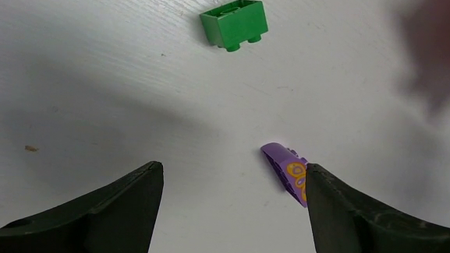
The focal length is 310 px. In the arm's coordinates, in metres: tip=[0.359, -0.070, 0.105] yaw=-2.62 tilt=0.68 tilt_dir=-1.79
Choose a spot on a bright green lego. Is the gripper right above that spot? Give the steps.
Bright green lego: at (236, 22)
Spot straight below the gripper: (177, 114)
Error right in the image ≈ 0.031 m
Error up in the image ≈ 0.064 m
Image right, in the arm's axes = (cos(yaw), sin(yaw)) = (cos(-2.62), sin(-2.62)) = (-0.867, -0.498)
Image up, in the arm's axes = (-sin(yaw), cos(yaw)) = (0.498, -0.867)
Move = error right * image right + error up * image up = 0.031 * (-0.867, -0.498) + 0.064 * (0.498, -0.867) = (0.005, -0.071) m
Goal = tip + move = (0.359, -0.070) + (0.005, -0.071) = (0.364, -0.141) m
Length of the move = sqrt(0.005^2 + (-0.071)^2) = 0.071 m
Lined up (within 0.02 m)? 0.071 >= 0.02, so no
